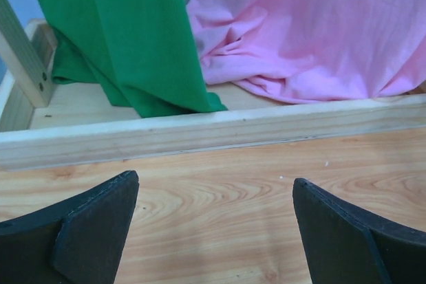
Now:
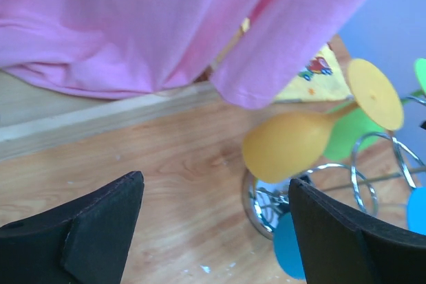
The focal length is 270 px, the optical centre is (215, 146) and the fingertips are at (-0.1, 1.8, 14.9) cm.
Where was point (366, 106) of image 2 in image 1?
out of view
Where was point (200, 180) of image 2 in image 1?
out of view
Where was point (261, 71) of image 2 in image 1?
out of view
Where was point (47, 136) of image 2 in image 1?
[271, 126]
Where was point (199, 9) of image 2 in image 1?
out of view
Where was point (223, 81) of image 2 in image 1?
out of view
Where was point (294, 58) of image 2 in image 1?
out of view
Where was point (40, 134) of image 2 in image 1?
[269, 119]
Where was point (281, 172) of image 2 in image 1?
out of view
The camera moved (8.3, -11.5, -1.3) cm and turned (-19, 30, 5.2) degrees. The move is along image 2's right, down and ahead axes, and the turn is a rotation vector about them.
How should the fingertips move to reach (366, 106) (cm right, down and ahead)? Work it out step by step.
Same point in image 1: out of view, so can't triangulate
Depth by eye ≈ 23.0 cm
Right of the camera ≈ 13.0 cm
Down from the camera ≈ -3.5 cm
From the fingertips = (right, down, depth) − fingertips = (13.0, -3.5, 23.0) − (-0.1, 1.8, 14.9) = (13.1, -5.3, 8.1) cm
Would closing now pinch that exact spot? no
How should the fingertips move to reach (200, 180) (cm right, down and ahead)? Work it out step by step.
Same point in image 1: out of view, so can't triangulate
Depth by eye ≈ 40.5 cm
Right of the camera = (x − centre x) × depth ÷ focal length = (200 − 215) × 40.5 ÷ 270 = -2.2 cm
Down from the camera = (y − centre y) × depth ÷ focal length = (180 − 146) × 40.5 ÷ 270 = 5.1 cm
From the fingertips = (right, down, depth) − fingertips = (-2.2, 5.1, 40.5) − (-0.1, 1.8, 14.9) = (-2.1, 3.3, 25.6) cm
Would closing now pinch that exact spot? no
